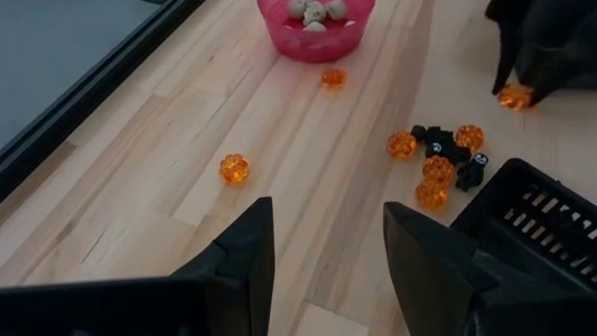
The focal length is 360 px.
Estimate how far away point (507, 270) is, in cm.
6.9
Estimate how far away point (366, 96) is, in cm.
34.2
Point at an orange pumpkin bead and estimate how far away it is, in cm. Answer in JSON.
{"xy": [468, 136], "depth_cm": 30.0}
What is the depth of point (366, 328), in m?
0.226
